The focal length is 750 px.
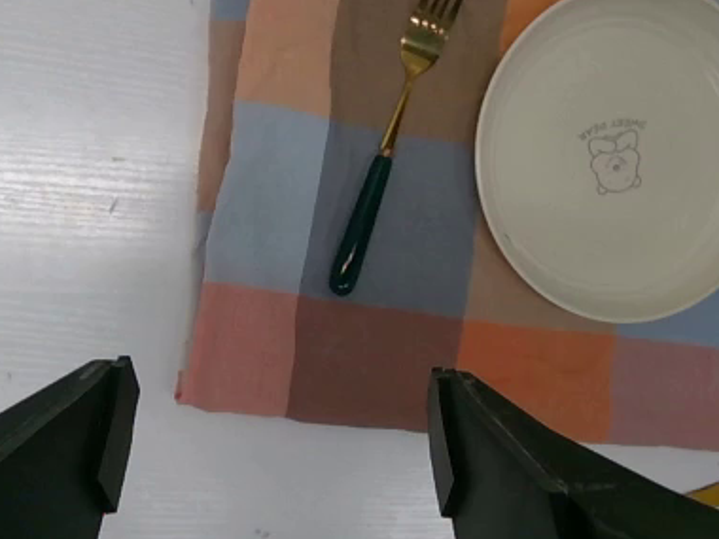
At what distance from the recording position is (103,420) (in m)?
0.134

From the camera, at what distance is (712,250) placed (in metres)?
0.479

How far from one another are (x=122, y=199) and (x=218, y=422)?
0.458 ft

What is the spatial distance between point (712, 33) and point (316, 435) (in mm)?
340

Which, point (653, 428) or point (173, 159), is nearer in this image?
point (173, 159)

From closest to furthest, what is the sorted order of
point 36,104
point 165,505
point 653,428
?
point 36,104, point 165,505, point 653,428

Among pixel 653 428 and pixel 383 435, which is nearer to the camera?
pixel 383 435

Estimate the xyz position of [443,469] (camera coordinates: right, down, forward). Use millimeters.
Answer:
(16, 40, 146)

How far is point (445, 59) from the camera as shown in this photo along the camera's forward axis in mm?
435

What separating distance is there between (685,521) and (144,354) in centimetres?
37.3

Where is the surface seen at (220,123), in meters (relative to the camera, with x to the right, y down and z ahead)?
(-0.077, -0.080, 0.407)

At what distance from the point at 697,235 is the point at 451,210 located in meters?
0.163

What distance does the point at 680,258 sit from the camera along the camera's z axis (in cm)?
48.1

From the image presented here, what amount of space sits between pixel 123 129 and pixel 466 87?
196 millimetres

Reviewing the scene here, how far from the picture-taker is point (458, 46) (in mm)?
436

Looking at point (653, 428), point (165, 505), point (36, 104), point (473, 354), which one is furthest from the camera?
point (653, 428)

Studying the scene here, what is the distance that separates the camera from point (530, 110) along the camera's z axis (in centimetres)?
45.0

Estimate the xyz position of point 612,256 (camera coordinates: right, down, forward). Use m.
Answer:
(0.156, -0.008, 0.473)

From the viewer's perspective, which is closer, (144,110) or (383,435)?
(144,110)

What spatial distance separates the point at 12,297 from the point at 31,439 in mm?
328

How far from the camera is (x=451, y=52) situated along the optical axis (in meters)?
0.435

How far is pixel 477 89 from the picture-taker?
44.2cm

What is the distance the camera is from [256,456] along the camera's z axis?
436 millimetres
